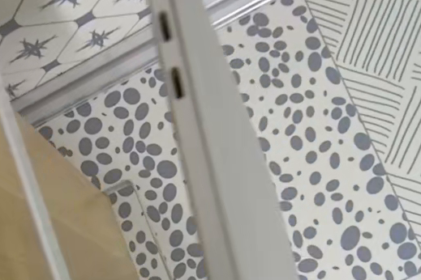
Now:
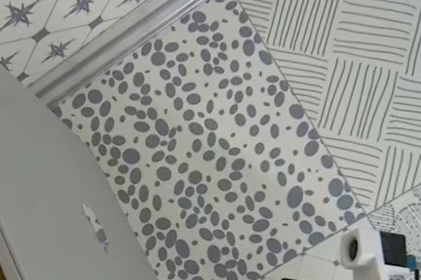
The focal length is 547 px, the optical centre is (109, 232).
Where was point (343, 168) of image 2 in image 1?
[409, 212]
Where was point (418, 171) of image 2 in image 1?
out of view
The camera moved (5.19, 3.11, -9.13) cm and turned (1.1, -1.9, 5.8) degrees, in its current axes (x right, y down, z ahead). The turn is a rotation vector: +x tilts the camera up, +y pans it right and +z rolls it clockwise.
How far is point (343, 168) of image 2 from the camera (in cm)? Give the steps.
In image 1: (409, 212)
Lens distortion: small, but non-square pixels can throw off triangulation
Depth by eye ~ 66.9 cm
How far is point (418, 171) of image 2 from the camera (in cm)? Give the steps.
In image 1: out of view, so can't triangulate
Depth by eye ~ 65.0 cm
